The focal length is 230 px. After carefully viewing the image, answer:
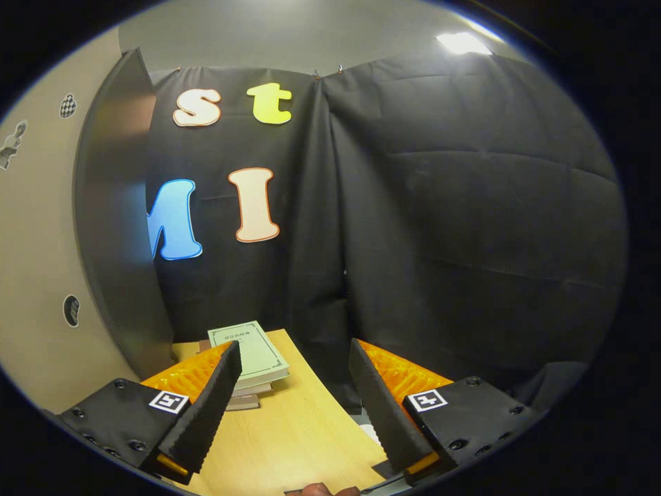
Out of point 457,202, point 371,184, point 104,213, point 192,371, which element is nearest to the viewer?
point 192,371

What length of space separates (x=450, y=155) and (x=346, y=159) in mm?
407

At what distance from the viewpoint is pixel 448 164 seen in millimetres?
570

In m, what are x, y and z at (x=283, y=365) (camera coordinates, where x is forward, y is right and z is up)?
(0.441, -0.097, -0.307)

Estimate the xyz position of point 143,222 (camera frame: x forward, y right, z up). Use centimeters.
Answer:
(38.9, -43.2, 7.4)

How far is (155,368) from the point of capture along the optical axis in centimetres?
28.7

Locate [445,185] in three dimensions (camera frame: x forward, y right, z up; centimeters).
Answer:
(58.7, 35.3, 21.0)

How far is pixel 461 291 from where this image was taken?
576 millimetres

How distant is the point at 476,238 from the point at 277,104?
94.7 cm

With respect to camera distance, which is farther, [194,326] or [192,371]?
[194,326]

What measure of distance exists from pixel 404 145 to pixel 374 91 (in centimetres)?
33.3

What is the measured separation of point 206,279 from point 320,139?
2.509 feet

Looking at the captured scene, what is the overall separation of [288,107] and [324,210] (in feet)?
1.848

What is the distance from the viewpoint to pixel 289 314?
83.6cm

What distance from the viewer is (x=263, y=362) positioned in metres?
0.447

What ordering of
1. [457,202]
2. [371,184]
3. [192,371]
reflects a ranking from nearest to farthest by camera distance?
1. [192,371]
2. [457,202]
3. [371,184]

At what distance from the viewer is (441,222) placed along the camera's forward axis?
2.015 feet

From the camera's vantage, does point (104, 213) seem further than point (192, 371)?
Yes

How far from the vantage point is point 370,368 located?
0.106 m

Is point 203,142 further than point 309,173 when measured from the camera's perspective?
No

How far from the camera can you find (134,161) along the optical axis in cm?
30.4

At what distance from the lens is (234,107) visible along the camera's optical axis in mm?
658

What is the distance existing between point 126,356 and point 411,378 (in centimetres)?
39.0
